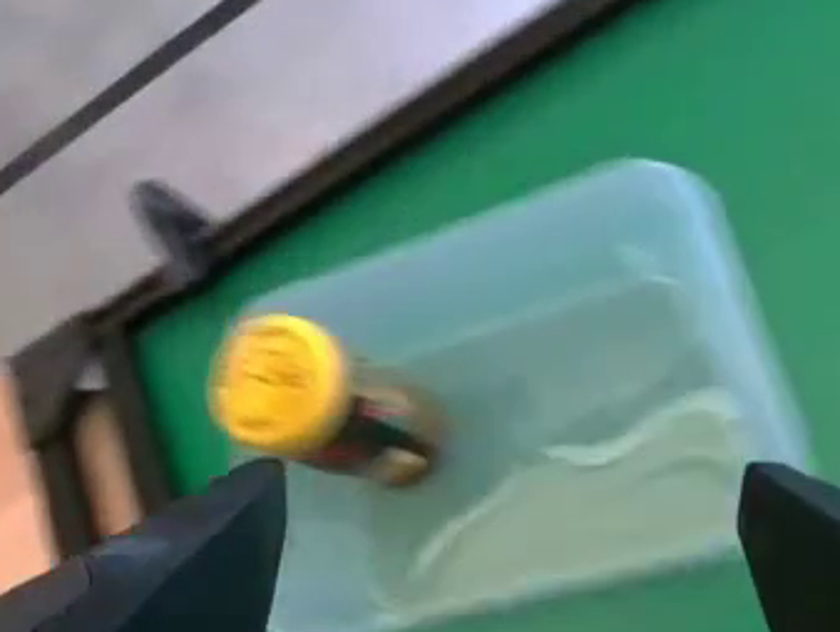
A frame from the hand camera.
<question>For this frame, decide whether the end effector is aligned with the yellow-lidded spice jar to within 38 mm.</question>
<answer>no</answer>
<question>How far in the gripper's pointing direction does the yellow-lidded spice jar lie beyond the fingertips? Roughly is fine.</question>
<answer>163 mm</answer>
